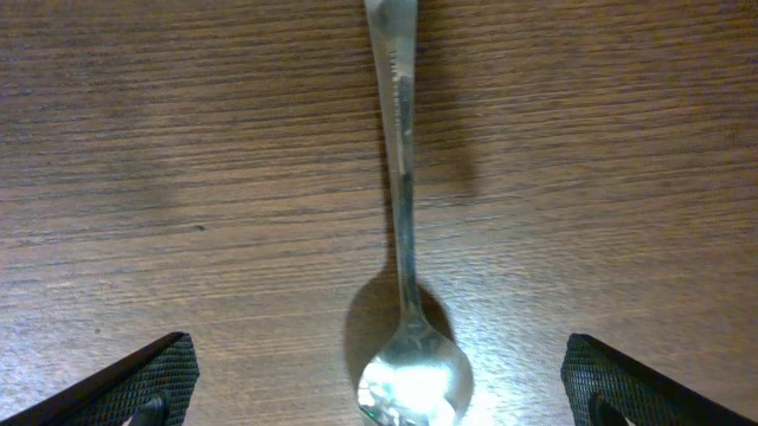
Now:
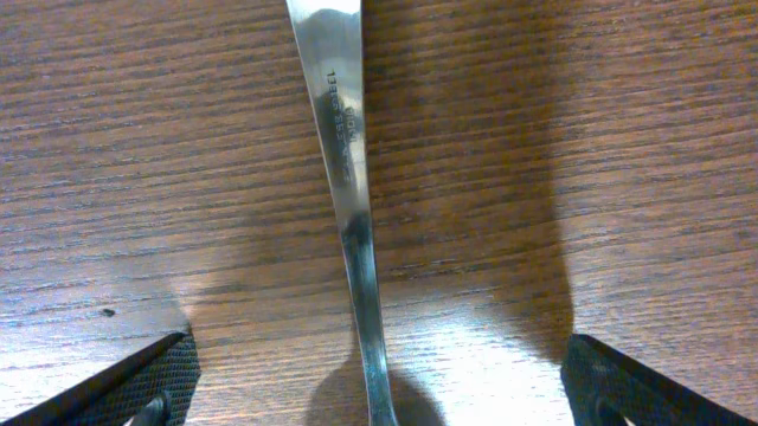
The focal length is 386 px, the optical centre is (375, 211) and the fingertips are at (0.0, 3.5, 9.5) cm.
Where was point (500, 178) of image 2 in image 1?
[502, 134]
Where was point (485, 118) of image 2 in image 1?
[494, 91]
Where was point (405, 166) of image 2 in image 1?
[435, 123]
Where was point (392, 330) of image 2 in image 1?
[418, 247]
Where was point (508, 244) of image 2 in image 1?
[506, 184]
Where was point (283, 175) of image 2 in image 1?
[344, 126]
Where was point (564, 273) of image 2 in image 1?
[544, 209]
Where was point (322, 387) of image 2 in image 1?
[362, 292]
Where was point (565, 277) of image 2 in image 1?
[544, 211]
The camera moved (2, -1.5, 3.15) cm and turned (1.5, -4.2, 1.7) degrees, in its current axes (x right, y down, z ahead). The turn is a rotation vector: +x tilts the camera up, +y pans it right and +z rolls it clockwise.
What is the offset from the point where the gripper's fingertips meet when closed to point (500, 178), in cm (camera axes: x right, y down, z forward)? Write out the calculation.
Same point in image 1: (502, 134)
Lens distortion: small
Without the rotation = (502, 134) rotated by (-1.5, 4.2, -1.7) degrees = (531, 138)
Parallax in y = 138 - 178 = -40 px
Pixels from centre = 138 - 211 = -73 px
Depth = (focal length · move down - pixels from centre · move ahead) / parallax = (386 · (-1.5) - (-73) · 3.15) / (-40) = (-579 - (-229.95)) / (-40) = -349.05 / (-40) = 8.7 cm
Right of the camera = (x - centre x) · depth / focal length = (500 - 375) · 8.7 / 386 = 2.8 cm
Down from the camera = (y - centre y) · depth / focal length = (178 - 211) · 8.7 / 386 = -0.7 cm
Offset = (right, down, depth) - fingertips = (2.8, -0.7, 8.7) - (0.0, 3.5, 9.5) = (2.8, -4.2, -0.8) cm
Would closing now pinch that exact spot? no
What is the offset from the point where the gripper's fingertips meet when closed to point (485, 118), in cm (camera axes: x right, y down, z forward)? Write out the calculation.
Same point in image 1: (494, 91)
Lens distortion: small
Without the rotation = (494, 91) rotated by (-1.5, 4.2, -1.7) degrees = (521, 95)
Parallax in x = 521 - 485 = 36 px
Pixels from centre = 521 - 375 = 146 px
Depth = (focal length · move right - pixels from centre · move ahead) / parallax = (386 · 2 - 146 · 3.15) / 36 = (772 - 459.9) / 36 = 312.1 / 36 = 8.7 cm
Right of the camera = (x - centre x) · depth / focal length = (485 - 375) · 8.7 / 386 = 2.5 cm
Down from the camera = (y - centre y) · depth / focal length = (118 - 211) · 8.7 / 386 = -2.1 cm
Offset = (right, down, depth) - fingertips = (2.5, -2.1, 8.7) - (0.0, 3.5, 9.5) = (2.5, -5.6, -0.8) cm
Would closing now pinch that exact spot? no
